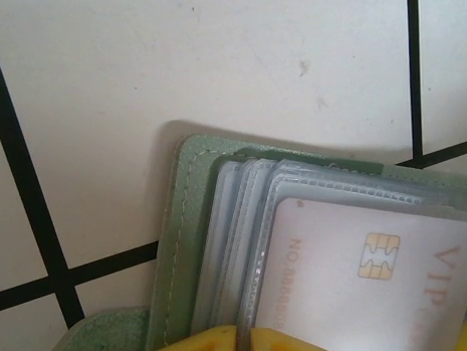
How far is the pale pinkish-white credit card seen at (371, 290) from pixel (104, 51) in centimetres? Answer in JSON.
Answer: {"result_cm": 8.0}
Checking: how far is the pale pinkish-white credit card seen at (371, 290) from my camera right now in centimetres? Answer in JSON.
Answer: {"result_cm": 9.5}
Depth to pixel (100, 296), please. (Unit: centimetres) Answer in JSON.
Answer: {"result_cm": 8.5}
From the camera, how far is pixel (256, 138) in centimetres? Answer in JSON.
Answer: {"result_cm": 9.4}
Distance of pixel (375, 232) from the lens in centimetres? Answer in JSON.
Answer: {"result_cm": 9.4}
What's the distance from my viewpoint to pixel (3, 205) in centimetres? Answer in JSON.
Answer: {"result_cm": 7.5}
